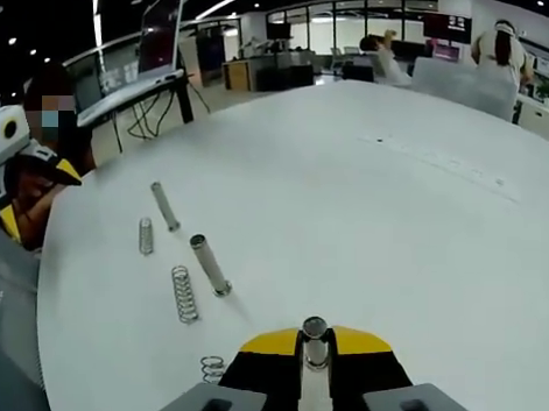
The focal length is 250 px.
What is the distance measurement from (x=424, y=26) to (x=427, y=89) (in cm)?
257.4

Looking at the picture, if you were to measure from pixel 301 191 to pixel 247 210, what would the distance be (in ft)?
0.219

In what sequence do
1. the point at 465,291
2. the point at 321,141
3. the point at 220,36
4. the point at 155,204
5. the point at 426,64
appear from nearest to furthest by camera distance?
the point at 465,291, the point at 155,204, the point at 321,141, the point at 426,64, the point at 220,36

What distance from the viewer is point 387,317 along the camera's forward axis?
0.148 m

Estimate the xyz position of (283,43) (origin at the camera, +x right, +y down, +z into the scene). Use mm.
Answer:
(84, -3477, 4488)

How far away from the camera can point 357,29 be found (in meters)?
4.368

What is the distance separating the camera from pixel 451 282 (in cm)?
15.7

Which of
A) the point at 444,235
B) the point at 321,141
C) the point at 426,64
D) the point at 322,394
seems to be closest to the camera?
the point at 322,394

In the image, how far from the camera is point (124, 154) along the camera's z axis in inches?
21.49

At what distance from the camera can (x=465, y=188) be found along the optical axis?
0.843ft

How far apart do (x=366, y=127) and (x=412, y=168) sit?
6.91 inches

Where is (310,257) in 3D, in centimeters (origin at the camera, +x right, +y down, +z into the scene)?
(3.1, 4.5, 20.7)

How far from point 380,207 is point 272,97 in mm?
648

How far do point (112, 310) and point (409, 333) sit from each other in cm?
25.1

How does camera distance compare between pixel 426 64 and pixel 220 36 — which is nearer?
pixel 426 64

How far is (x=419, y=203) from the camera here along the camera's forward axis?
244 millimetres

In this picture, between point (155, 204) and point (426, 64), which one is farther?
point (426, 64)

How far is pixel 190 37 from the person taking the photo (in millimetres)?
4574

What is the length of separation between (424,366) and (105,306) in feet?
0.895

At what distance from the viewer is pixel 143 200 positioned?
330 mm

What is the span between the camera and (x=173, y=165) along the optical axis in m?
0.410

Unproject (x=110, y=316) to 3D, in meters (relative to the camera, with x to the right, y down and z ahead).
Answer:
(-0.157, 0.097, 0.175)

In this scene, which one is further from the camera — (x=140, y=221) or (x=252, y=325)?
(x=140, y=221)
